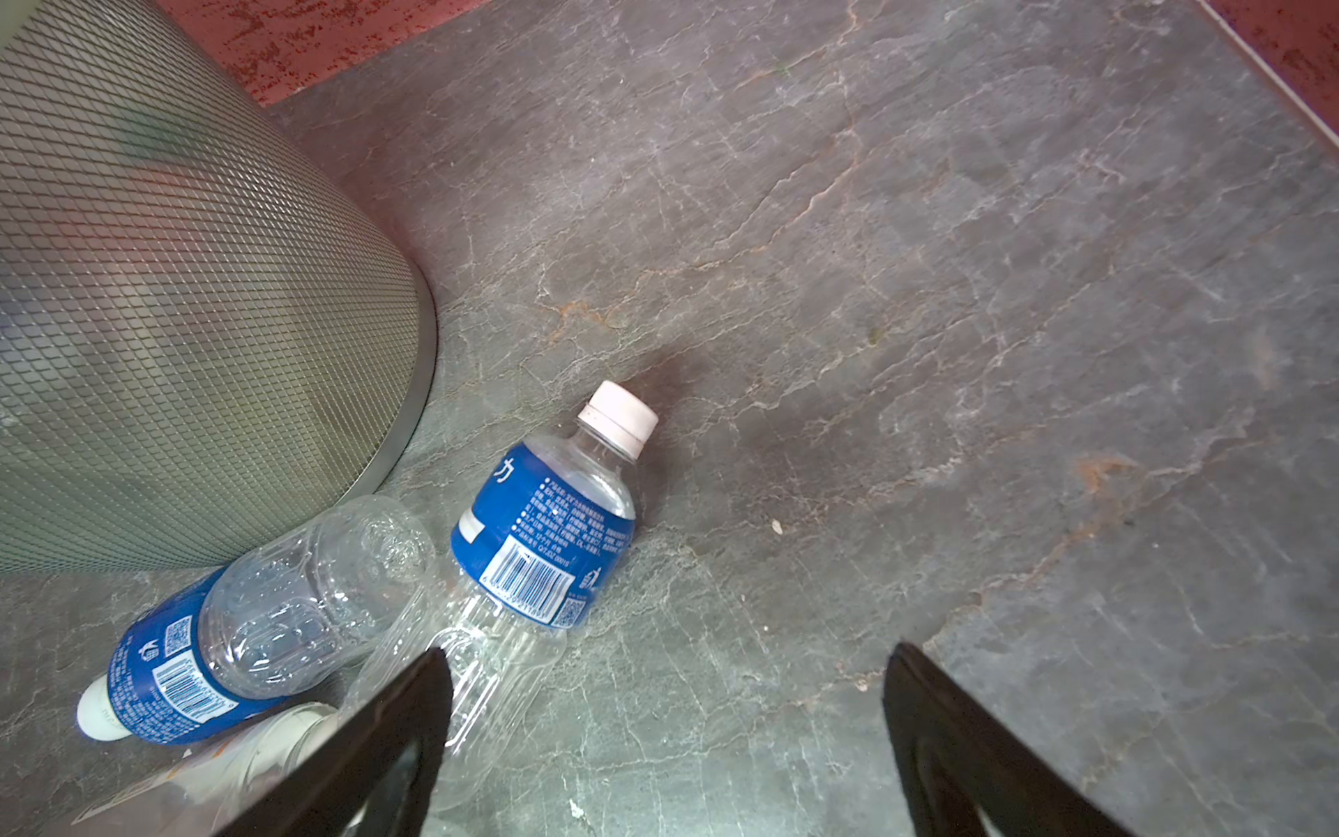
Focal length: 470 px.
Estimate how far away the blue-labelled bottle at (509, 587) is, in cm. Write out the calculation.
True size ~ 5.3 cm
Edge pixels: (451, 549), (571, 627)
Size in pixels = sqrt((571 - 451)**2 + (627 - 549)**2) = 143 px
Distance from the camera = focal length * true size / size in pixels = 470 * 5.3 / 143 = 17.4 cm
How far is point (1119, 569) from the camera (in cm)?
17.8
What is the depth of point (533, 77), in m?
0.34
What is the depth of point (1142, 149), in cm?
22.4
